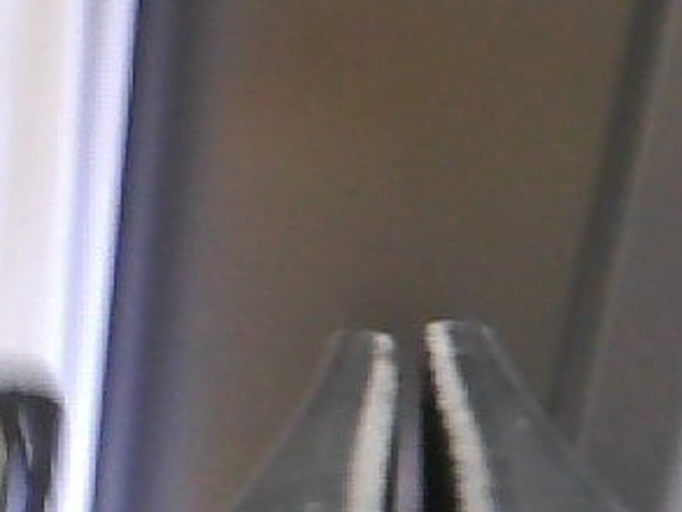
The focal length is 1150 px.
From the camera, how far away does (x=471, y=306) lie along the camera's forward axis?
24.72 inches

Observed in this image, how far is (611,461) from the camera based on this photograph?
1.765 feet

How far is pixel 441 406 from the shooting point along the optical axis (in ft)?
0.33

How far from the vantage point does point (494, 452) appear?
91 millimetres
